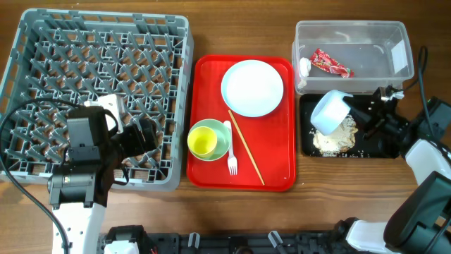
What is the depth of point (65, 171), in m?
0.49
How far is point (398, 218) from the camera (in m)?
0.48
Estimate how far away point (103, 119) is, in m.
0.55
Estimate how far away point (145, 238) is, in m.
0.70
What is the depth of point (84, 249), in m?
0.44
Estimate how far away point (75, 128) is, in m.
0.51
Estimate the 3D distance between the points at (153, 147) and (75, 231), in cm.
24.8
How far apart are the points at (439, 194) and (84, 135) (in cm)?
52.9
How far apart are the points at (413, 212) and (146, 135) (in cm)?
48.4
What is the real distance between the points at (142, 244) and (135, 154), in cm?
20.3
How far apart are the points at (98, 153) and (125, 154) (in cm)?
10.5
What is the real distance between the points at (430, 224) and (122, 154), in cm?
51.1
